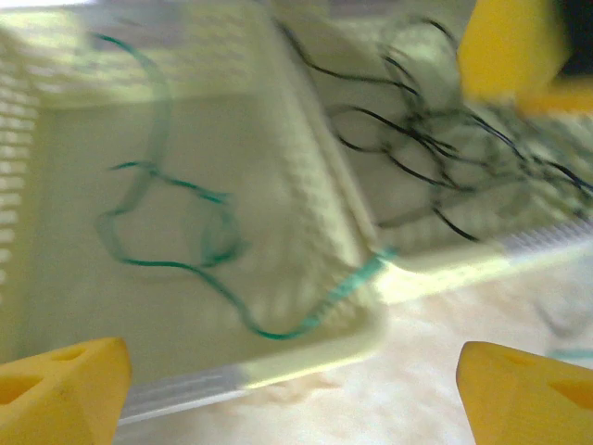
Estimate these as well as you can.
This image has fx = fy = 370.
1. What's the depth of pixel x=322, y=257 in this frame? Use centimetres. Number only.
23.0
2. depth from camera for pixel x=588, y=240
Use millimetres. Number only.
191
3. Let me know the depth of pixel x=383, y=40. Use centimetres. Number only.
36.0
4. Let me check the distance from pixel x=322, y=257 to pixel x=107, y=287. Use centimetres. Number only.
14.2
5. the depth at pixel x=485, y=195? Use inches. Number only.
12.0
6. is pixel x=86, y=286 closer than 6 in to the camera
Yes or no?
No.
